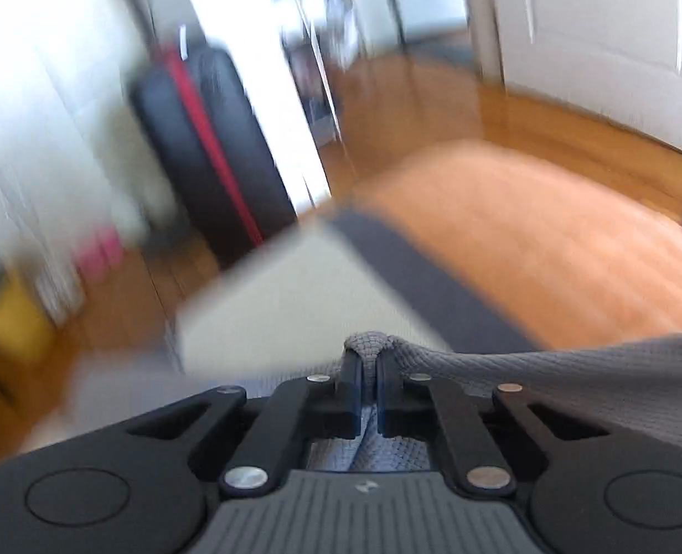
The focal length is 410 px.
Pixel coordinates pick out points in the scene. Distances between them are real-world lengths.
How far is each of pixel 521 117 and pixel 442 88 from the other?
41.3 centimetres

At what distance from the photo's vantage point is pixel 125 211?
4.273ft

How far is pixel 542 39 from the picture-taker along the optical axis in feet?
3.557

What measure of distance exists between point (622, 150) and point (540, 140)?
254 millimetres

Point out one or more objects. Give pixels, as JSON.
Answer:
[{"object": "grey garment", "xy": [580, 379]}]

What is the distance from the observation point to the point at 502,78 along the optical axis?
135.9cm

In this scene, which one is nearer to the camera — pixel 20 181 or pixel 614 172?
pixel 614 172

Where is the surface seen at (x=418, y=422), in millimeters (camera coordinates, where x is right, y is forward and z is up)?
(18, 94, -35)

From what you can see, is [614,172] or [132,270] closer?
[614,172]

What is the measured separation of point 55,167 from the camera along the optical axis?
1178 millimetres

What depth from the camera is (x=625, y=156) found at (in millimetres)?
920

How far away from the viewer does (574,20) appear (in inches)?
36.64

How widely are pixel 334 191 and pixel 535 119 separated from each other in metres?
0.691

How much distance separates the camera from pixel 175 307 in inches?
39.35

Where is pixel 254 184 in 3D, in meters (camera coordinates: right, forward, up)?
(-0.173, 0.807, 0.184)

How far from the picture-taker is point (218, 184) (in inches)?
30.01

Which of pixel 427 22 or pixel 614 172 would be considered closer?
pixel 614 172

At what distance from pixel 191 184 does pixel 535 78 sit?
3.890 feet
